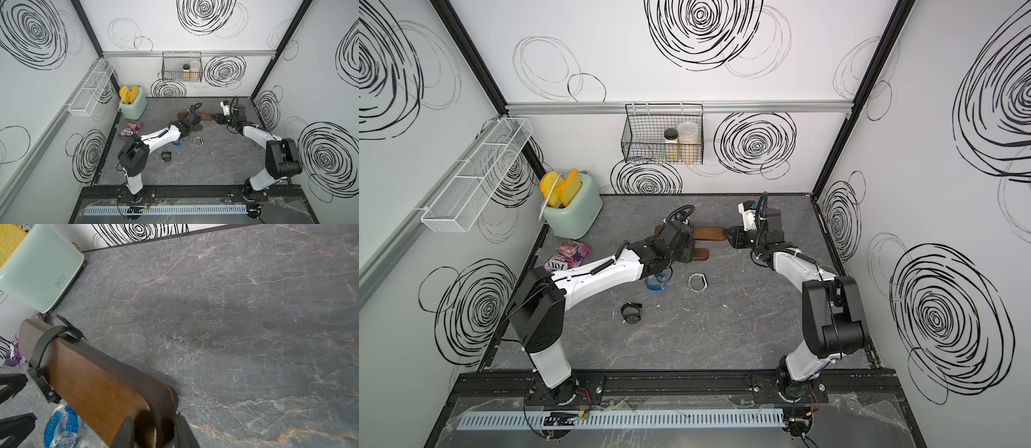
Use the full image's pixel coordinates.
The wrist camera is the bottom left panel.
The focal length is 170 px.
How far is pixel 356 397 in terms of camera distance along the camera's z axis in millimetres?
194

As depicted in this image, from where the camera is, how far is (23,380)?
0.172 m

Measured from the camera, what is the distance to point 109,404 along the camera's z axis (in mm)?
106

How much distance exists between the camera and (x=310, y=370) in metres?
0.213

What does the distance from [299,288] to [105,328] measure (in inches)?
13.78

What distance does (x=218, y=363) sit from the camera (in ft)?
0.825

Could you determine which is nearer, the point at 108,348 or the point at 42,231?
the point at 108,348

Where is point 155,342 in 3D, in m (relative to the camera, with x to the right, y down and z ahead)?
(-0.043, 0.011, 0.304)

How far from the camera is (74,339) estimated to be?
152 mm

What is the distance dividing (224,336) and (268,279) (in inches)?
3.95

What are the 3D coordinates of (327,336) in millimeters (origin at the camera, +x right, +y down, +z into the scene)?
(161, -1, 220)

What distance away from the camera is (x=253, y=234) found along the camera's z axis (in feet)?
1.027

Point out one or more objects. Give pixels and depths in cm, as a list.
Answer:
- stand (100, 385): 11.2 cm

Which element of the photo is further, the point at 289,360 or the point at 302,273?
the point at 302,273

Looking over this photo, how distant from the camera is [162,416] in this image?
92 millimetres

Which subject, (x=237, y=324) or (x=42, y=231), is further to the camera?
(x=42, y=231)

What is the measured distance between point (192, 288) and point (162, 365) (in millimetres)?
142

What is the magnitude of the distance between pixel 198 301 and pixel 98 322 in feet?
0.801
